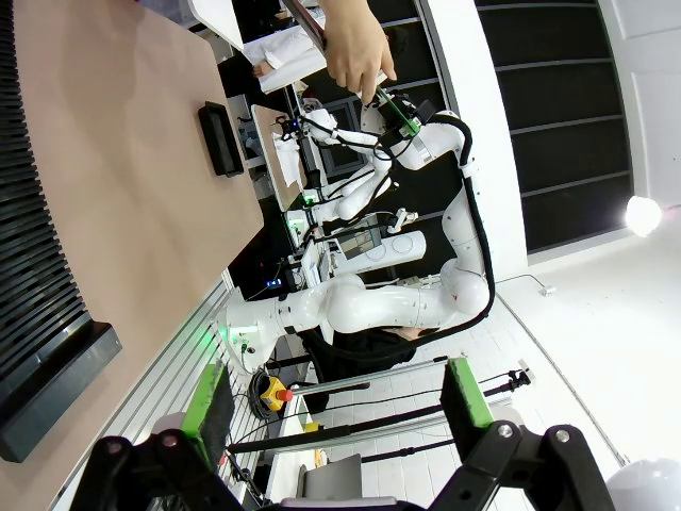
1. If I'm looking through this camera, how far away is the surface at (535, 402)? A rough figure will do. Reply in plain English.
Depth: 2.8 m.
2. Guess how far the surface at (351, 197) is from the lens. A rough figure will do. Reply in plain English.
2.1 m or so.
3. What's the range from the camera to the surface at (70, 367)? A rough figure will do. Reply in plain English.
Close to 0.3 m.
